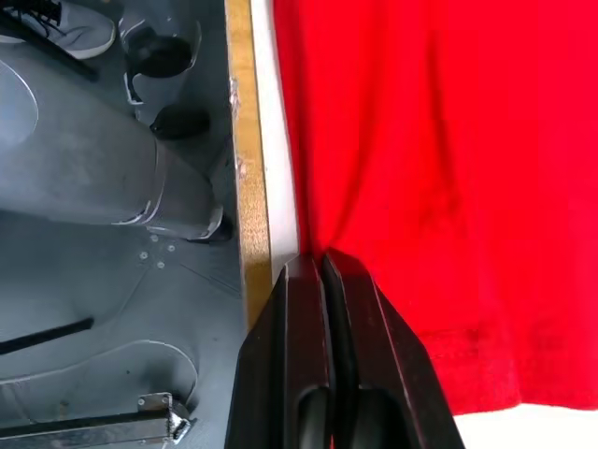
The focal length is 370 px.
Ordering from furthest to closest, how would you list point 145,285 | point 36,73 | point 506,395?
1. point 145,285
2. point 36,73
3. point 506,395

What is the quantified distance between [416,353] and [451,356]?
41 millimetres

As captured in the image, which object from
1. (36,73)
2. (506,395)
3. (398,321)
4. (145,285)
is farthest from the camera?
(145,285)

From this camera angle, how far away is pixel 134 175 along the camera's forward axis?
0.282 m

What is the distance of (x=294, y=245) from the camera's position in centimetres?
10.3

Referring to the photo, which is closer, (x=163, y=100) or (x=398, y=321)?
(x=398, y=321)

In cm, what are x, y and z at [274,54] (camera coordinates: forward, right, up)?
(11.8, -0.9, 5.4)

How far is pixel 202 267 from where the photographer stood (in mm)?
822

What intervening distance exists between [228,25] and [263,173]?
54 mm

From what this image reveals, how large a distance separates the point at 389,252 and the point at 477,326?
31mm

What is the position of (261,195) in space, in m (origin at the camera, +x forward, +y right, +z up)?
(0.106, -0.011, 0.007)

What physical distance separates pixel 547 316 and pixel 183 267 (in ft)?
2.597

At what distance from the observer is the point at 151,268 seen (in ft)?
2.671

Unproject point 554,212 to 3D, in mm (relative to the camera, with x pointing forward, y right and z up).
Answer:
(112, 78, 3)

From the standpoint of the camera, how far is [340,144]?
112 millimetres

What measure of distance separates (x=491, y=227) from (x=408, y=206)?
2.6 centimetres

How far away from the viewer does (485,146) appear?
4.53 inches

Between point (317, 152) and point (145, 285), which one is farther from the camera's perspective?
point (145, 285)

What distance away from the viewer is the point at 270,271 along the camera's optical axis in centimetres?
10.2

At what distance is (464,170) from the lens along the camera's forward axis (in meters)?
0.112

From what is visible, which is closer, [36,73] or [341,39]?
[341,39]

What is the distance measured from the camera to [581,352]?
101 mm

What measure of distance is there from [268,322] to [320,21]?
0.099m
